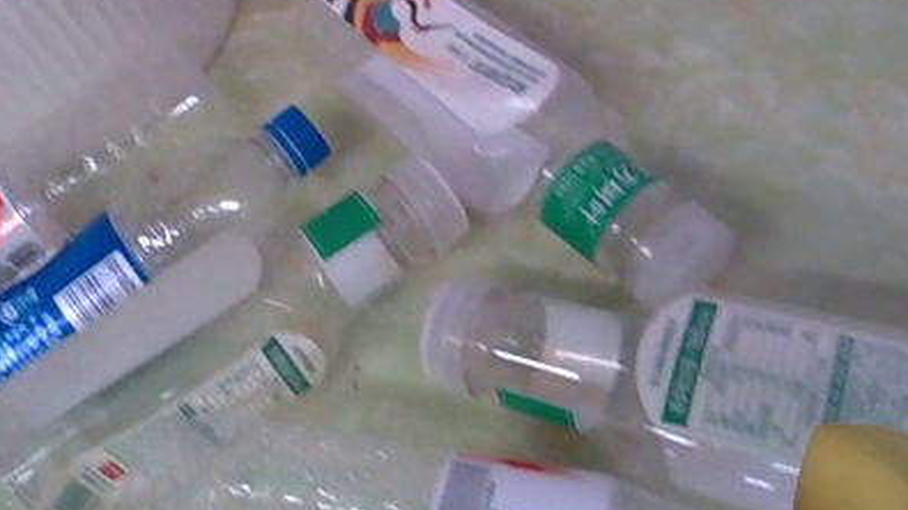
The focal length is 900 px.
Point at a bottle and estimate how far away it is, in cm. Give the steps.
Position in the image: (516, 129)
Edges: (460, 193), (572, 72)
Span in the image = √((572 - 460)² + (193 - 72)²) = 165 px
True span ≈ 6.5 cm
Distance from the camera = focal length × true span / span in the image = 900 × 6.5 / 165 = 35.5 cm
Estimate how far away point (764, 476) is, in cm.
24.0
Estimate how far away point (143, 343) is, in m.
0.34
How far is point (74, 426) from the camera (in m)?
0.32
